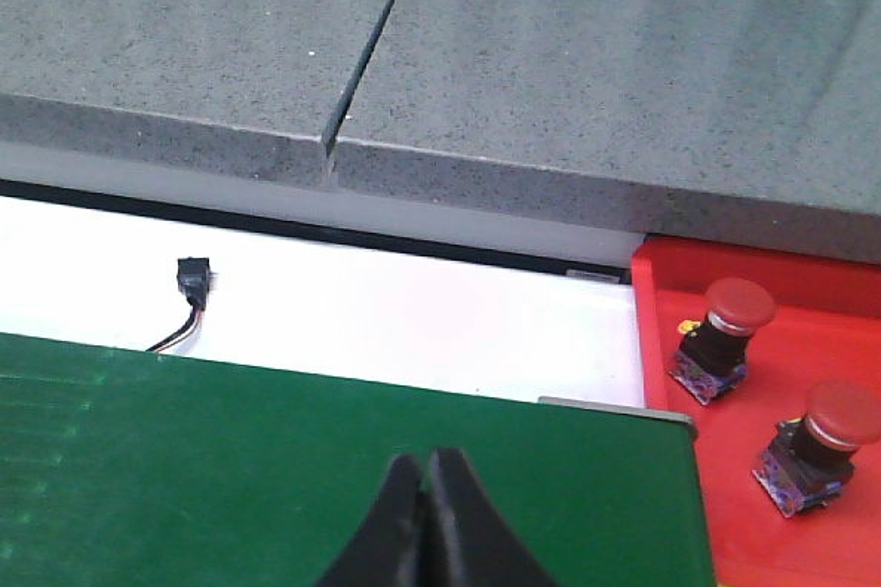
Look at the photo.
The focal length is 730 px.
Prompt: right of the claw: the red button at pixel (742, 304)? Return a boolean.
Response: true

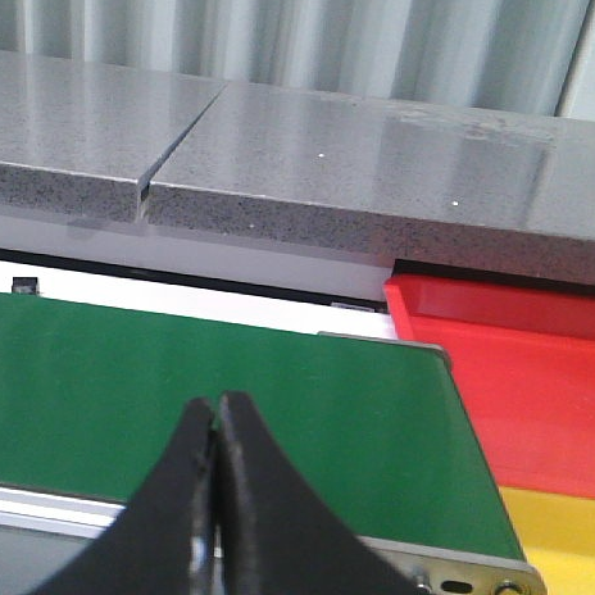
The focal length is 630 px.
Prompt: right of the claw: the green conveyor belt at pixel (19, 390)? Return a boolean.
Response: false

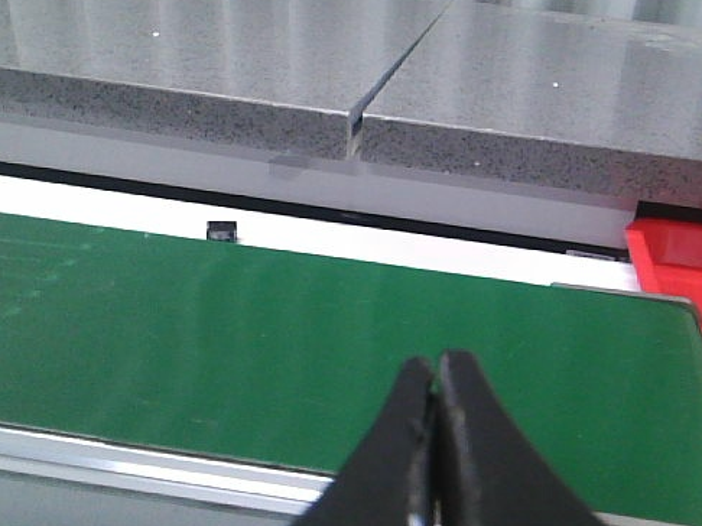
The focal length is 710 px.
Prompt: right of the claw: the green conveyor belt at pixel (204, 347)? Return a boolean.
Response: false

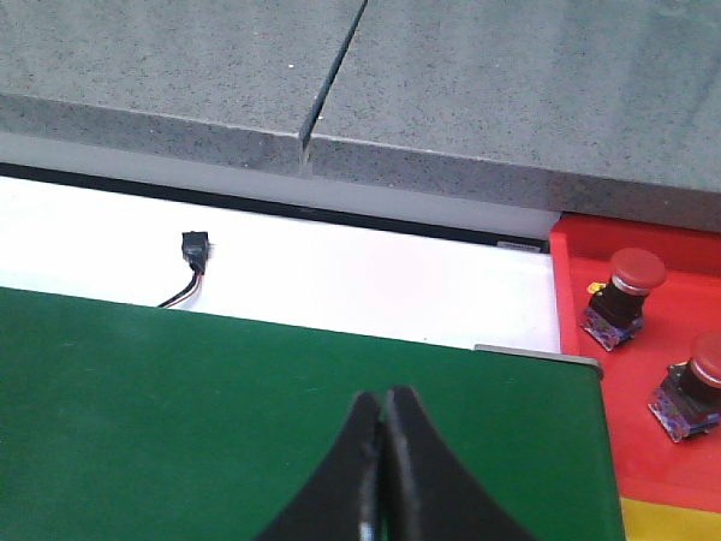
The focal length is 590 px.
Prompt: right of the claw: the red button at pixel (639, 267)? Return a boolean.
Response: true

